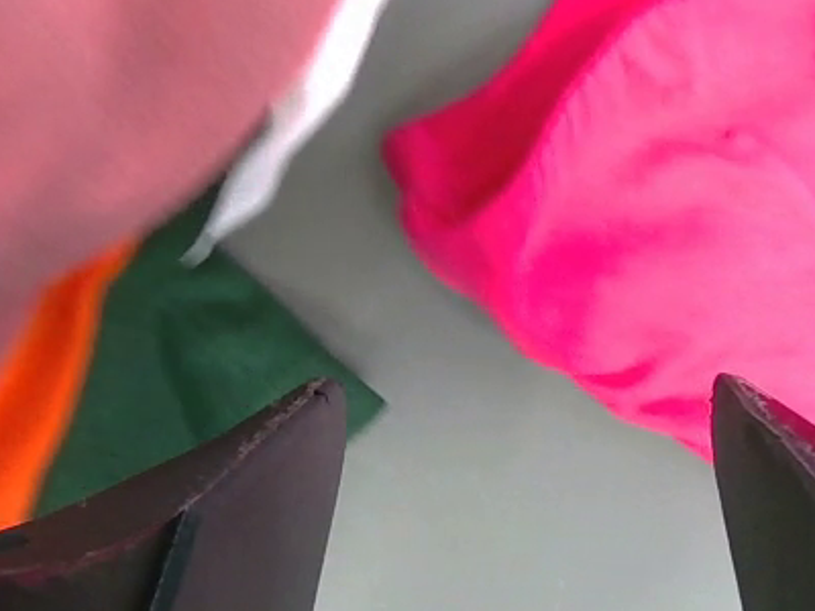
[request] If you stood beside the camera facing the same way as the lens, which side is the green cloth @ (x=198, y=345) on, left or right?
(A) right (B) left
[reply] (B) left
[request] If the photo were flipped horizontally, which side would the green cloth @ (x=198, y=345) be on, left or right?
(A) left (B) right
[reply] (B) right
